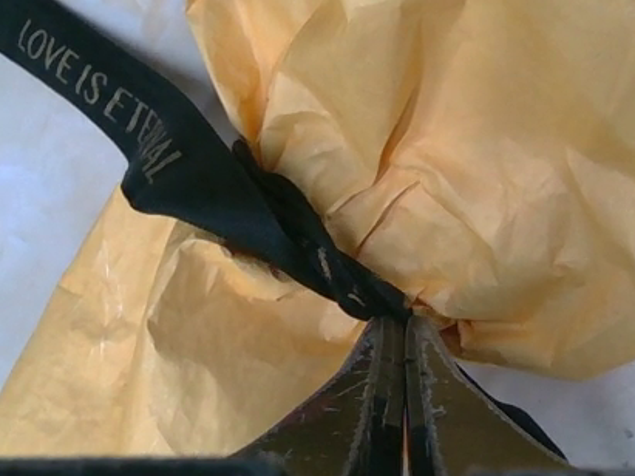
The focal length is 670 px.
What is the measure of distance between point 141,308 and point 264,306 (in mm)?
38

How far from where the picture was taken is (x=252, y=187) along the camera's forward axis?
0.162 metres

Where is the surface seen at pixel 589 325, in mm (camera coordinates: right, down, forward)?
(55, 18, 129)

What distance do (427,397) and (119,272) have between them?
11.7 cm

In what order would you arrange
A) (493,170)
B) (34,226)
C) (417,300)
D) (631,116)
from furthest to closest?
(34,226), (417,300), (493,170), (631,116)

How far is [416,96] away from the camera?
133mm

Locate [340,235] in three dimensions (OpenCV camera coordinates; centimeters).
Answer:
(0.6, -0.1, 15.8)

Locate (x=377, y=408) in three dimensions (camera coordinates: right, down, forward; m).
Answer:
(0.009, 0.024, 0.094)

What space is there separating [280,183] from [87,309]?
6.8 centimetres

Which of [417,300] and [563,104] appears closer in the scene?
[563,104]

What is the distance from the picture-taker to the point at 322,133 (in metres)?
0.152

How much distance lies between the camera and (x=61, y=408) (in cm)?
19.4

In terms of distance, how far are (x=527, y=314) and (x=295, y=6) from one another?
0.086 m

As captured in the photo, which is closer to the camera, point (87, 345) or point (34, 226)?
point (87, 345)

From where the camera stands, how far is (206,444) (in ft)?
0.508

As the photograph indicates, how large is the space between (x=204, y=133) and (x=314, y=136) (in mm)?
37

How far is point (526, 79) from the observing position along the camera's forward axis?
11.4 centimetres

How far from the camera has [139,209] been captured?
0.573 ft

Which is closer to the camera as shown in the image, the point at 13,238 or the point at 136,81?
the point at 136,81

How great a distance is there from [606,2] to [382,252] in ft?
0.242

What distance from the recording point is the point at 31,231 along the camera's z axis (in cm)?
23.5

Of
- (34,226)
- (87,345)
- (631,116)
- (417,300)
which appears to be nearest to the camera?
(631,116)

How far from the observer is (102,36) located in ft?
0.717
